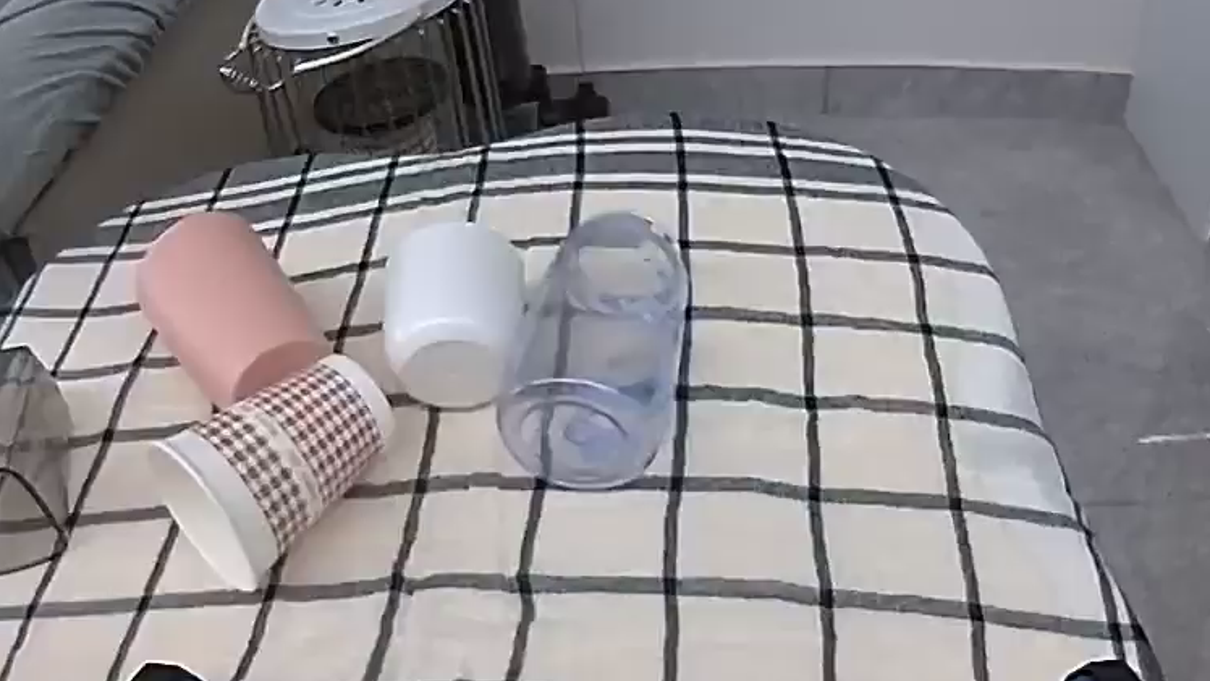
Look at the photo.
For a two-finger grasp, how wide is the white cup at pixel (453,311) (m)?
Probably around 0.063 meters.

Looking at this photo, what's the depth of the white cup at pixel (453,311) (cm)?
The white cup at pixel (453,311) sits about 42.8 centimeters away.

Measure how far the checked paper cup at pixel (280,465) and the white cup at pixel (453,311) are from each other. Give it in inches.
About 4.0 inches, straight-line.

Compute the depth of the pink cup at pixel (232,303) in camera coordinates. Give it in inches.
It's about 17.4 inches away.

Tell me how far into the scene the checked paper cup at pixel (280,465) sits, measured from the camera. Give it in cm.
Depth: 38.1 centimeters.

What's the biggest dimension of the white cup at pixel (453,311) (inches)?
About 3.5 inches.

